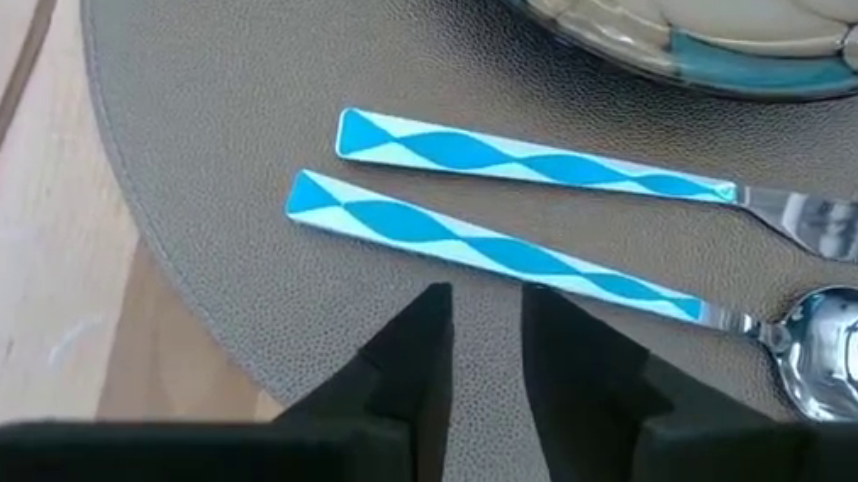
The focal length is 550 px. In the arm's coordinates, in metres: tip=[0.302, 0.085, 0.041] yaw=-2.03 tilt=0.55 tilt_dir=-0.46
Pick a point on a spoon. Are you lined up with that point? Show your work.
Spoon: at (490, 245)
Where the gripper would land: (475, 315)
Offset right in the image ≈ 0.005 m
Offset up in the image ≈ 0.020 m
Image right, in the arm's axes = (cos(yaw), sin(yaw)) = (cos(-2.03), sin(-2.03)) = (-0.443, -0.896)
Image up, in the arm's axes = (-sin(yaw), cos(yaw)) = (0.896, -0.443)
Move = offset right · image right + offset up · image up = 0.005 · (-0.443, -0.896) + 0.020 · (0.896, -0.443) = (0.016, -0.013) m
Goal = tip + move = (0.302, 0.085) + (0.016, -0.013) = (0.318, 0.072) m
Distance to move = √(0.016² + (-0.013)²) = 0.021 m
Lined up (within 0.02 m)? 0.021 ≥ 0.02, so no
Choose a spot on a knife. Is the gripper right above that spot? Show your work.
Knife: at (543, 167)
Where the gripper would land: (475, 315)
Offset right in the image ≈ 0.022 m
Offset up in the image ≈ 0.044 m
Image right, in the arm's axes = (cos(yaw), sin(yaw)) = (cos(-2.03), sin(-2.03)) = (-0.443, -0.896)
Image up, in the arm's axes = (-sin(yaw), cos(yaw)) = (0.896, -0.443)
Move = offset right · image right + offset up · image up = 0.022 · (-0.443, -0.896) + 0.044 · (0.896, -0.443) = (0.030, -0.039) m
Goal = tip + move = (0.302, 0.085) + (0.030, -0.039) = (0.332, 0.046) m
Distance to move = √(0.030² + (-0.039)²) = 0.049 m
Lined up (within 0.02 m)? 0.049 ≥ 0.02, so no
